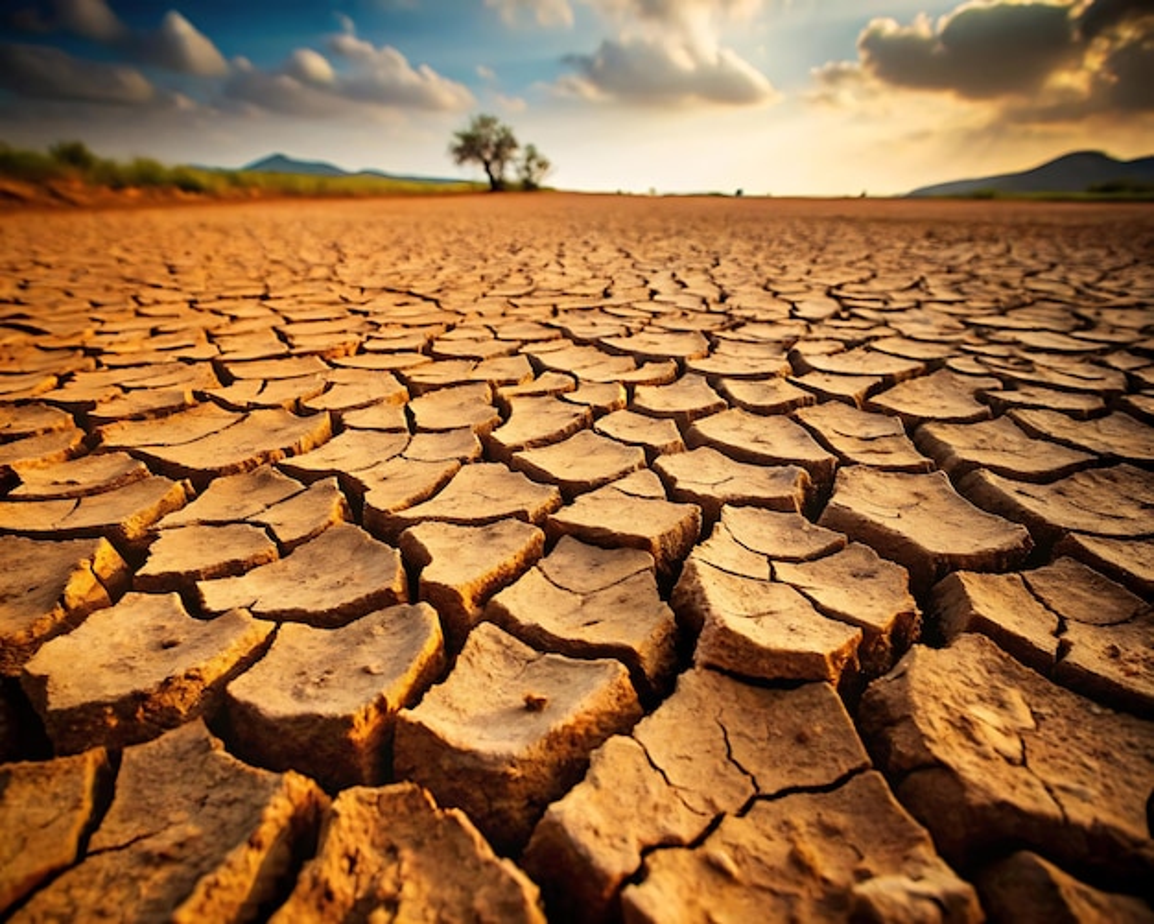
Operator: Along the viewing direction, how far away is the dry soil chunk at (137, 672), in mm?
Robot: Maybe 587 mm.
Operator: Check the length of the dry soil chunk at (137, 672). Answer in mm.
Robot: Probably 200 mm.
